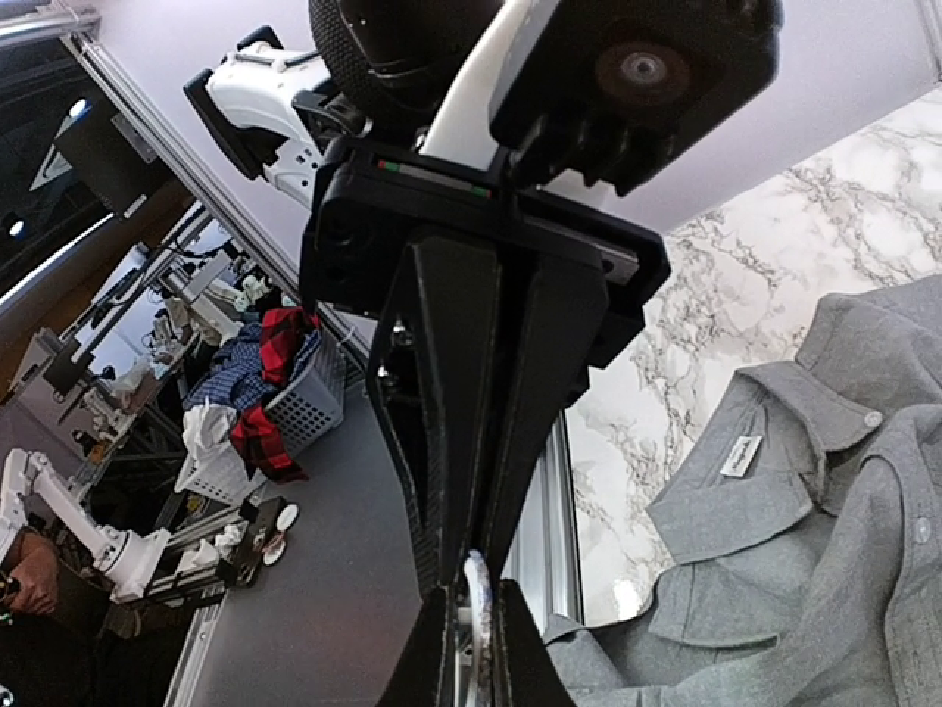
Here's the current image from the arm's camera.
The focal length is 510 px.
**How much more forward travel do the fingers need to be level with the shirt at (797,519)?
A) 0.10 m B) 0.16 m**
A

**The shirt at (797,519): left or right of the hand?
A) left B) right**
B

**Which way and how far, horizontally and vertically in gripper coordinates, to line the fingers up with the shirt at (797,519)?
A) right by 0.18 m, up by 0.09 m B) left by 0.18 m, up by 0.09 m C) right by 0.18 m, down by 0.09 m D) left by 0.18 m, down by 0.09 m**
C

